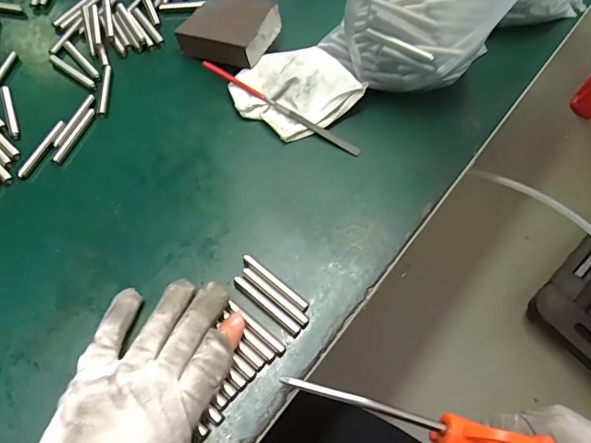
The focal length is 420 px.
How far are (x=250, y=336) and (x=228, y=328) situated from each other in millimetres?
19

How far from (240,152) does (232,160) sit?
0.011 metres

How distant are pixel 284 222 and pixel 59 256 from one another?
0.168 metres

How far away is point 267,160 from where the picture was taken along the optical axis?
14.07 inches

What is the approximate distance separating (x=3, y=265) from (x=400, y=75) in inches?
13.42

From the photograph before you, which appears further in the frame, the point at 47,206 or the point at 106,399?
the point at 47,206

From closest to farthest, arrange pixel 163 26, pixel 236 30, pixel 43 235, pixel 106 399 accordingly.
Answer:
pixel 106 399 → pixel 43 235 → pixel 236 30 → pixel 163 26

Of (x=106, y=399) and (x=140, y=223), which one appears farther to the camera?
(x=140, y=223)

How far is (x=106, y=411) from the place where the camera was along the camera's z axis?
22.8 cm

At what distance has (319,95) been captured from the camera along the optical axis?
0.372 m

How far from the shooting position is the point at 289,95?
1.227ft

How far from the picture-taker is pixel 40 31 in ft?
1.376

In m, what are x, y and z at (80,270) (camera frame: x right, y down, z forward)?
(-0.155, 0.035, 0.307)

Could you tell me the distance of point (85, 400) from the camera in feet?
0.763

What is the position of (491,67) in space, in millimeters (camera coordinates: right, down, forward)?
(194, -152, 417)

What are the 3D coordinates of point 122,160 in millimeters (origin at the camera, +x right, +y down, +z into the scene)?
(-146, -52, 357)

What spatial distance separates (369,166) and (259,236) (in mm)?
115

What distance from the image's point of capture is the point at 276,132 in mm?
366

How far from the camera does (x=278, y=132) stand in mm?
364

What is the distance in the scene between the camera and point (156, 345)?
0.863 feet

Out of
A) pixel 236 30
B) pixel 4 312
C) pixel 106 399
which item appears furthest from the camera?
pixel 236 30

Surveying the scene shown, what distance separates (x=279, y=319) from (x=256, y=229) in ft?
0.242

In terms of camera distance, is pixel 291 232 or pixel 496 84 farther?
pixel 496 84
